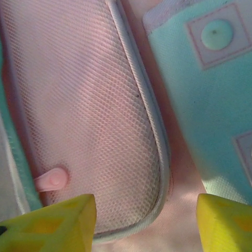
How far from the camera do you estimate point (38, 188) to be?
140 mm

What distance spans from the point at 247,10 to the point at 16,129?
0.153 metres

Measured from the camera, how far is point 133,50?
108 mm

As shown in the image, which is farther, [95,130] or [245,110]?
[95,130]

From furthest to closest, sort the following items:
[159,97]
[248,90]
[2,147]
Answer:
[2,147], [159,97], [248,90]

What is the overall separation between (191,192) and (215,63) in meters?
0.068

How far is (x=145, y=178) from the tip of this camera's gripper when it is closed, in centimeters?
1.7

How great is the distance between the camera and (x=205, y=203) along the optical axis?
0.256 ft

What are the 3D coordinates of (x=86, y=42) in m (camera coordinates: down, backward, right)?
(-0.049, -0.122, -0.023)

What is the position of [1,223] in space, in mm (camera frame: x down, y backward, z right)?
(32, -70, -41)

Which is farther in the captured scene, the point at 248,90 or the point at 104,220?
the point at 104,220

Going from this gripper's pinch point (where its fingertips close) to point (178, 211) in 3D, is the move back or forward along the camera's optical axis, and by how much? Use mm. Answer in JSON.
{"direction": "forward", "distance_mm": 22}

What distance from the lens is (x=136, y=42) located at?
114mm

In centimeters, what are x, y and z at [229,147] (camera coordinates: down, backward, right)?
(1.0, -9.3, 4.9)

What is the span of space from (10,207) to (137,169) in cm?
10.0

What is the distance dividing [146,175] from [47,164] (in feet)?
0.236

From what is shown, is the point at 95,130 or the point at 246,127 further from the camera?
the point at 95,130

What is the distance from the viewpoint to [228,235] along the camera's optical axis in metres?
0.058

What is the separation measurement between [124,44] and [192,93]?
43mm

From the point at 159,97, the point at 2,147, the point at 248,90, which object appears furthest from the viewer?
the point at 2,147

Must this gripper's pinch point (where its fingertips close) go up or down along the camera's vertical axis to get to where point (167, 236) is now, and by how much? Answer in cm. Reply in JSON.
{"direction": "down", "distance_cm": 3.0}

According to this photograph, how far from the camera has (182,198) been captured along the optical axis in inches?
4.41

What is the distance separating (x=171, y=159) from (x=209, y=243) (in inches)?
1.80

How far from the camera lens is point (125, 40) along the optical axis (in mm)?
107

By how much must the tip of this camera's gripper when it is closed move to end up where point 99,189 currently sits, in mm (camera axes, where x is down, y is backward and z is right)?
(1, -28, -24)

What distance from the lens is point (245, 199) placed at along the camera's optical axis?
9.0 centimetres

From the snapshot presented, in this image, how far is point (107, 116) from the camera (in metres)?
0.117
